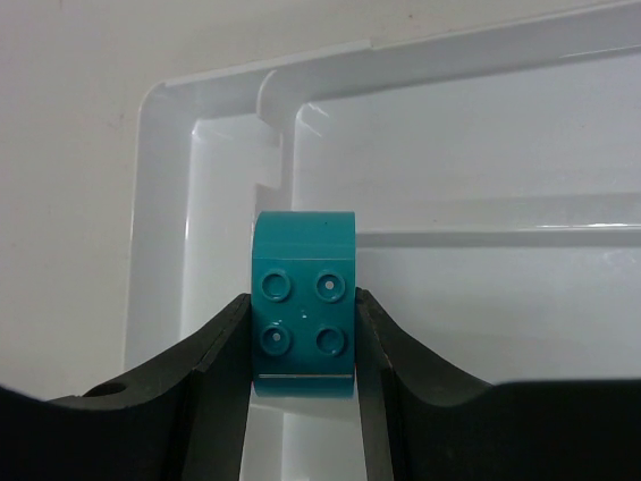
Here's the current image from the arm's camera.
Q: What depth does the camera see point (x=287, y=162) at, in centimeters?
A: Around 24.1 cm
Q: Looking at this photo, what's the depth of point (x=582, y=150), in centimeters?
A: Around 18.7 cm
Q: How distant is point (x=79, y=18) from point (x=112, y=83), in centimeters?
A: Around 7.4 cm
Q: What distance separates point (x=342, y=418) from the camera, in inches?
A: Around 8.6 in
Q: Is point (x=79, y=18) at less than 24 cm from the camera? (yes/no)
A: No
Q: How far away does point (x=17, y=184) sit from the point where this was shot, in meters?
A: Around 0.357 m
